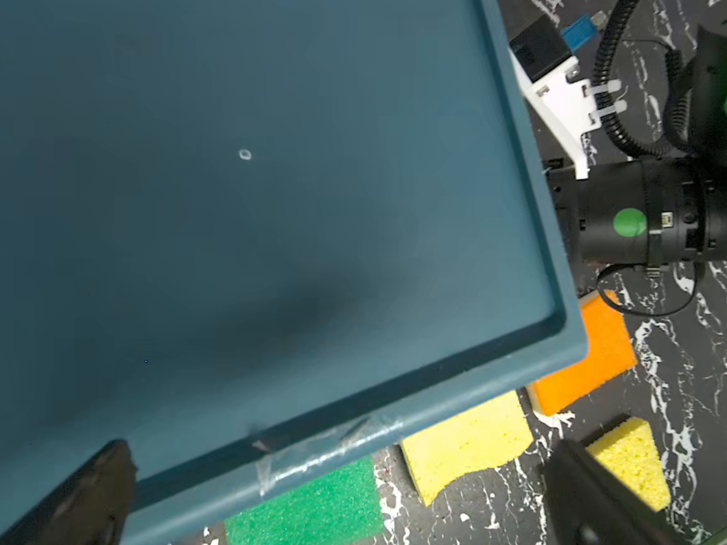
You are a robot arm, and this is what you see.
Question: The gripper should point straight at the green scouring sponge seen at column 330, row 512. How far must it move in each in-plane direction?
A. 10 millimetres to the left, then 239 millimetres up
B. 10 millimetres to the left, then 239 millimetres down
Answer: B

Question: Still short of the green scouring sponge seen at column 330, row 512 after the jaws advance 300 millimetres straight ahead?
A. Yes
B. No
Answer: B

